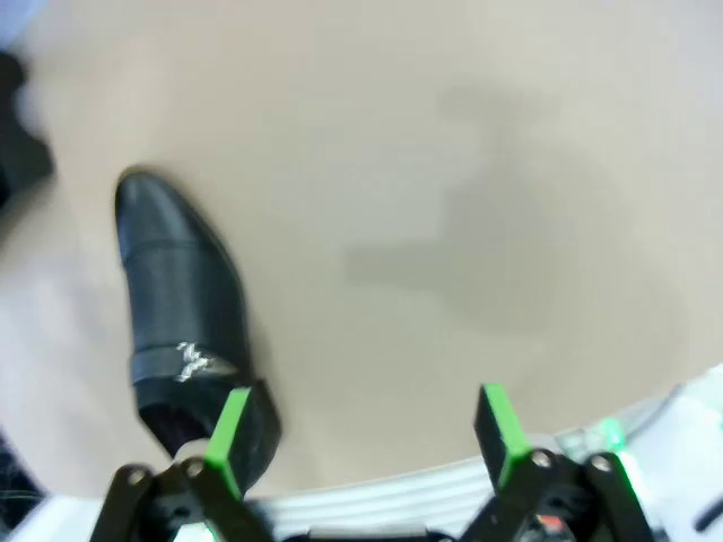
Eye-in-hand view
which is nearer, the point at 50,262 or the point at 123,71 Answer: Should be the point at 123,71.
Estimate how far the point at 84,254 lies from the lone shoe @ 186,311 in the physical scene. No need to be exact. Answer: Around 17 centimeters.
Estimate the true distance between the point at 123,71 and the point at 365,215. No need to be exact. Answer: Close to 25 centimeters.
